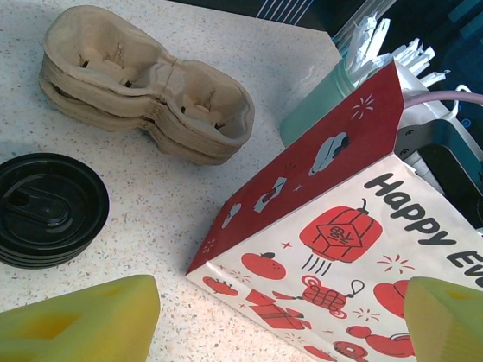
**Question:** Should a helper move the lid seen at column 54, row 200 left or right, as seen here, to put it in line with the gripper?
**Answer:** Right.

**Question:** Does the distance from the fingertips to the bag seen at column 314, row 250, in a straight line, come to more than 0.4 metres? Write 1 for yes and 0 for no.
**Answer:** 0

